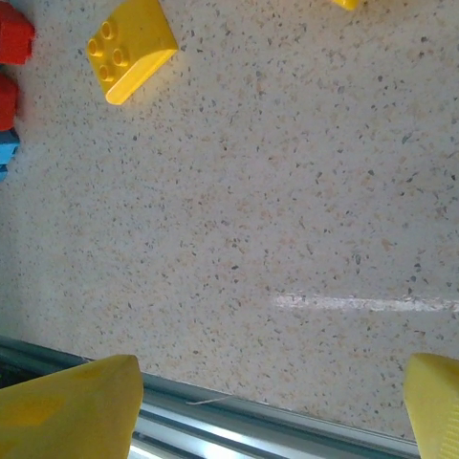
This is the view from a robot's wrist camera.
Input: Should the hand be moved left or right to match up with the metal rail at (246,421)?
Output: left
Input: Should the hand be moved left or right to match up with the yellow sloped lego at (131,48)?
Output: left
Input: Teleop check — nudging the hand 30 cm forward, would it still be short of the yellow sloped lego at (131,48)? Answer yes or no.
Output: no
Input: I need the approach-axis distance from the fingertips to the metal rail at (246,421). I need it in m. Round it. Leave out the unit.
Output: 0.12
